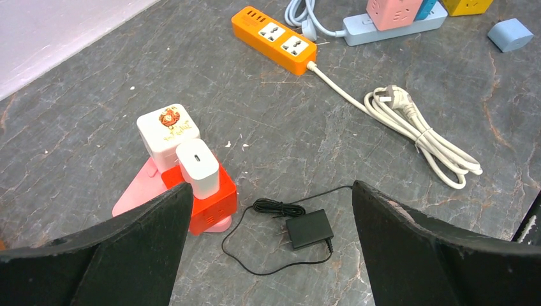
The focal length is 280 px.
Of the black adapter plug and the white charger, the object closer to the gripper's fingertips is the white charger.
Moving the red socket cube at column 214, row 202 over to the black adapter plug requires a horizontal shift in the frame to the right.
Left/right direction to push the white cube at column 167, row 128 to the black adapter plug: right.
